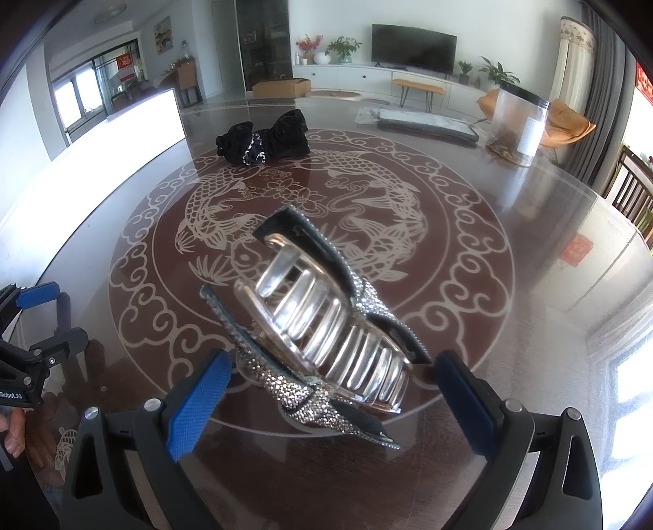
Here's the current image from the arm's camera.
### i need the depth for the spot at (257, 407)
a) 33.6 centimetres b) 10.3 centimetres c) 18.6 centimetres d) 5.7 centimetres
b

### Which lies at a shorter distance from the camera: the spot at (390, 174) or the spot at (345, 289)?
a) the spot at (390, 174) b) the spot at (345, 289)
b

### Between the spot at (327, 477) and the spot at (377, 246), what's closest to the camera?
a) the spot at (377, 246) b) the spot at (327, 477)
b

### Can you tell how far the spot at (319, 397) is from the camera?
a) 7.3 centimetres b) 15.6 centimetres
a

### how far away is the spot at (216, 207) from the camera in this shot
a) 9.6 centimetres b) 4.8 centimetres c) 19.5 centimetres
c

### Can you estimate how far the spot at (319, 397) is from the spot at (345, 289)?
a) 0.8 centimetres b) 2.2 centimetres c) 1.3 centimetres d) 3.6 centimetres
d

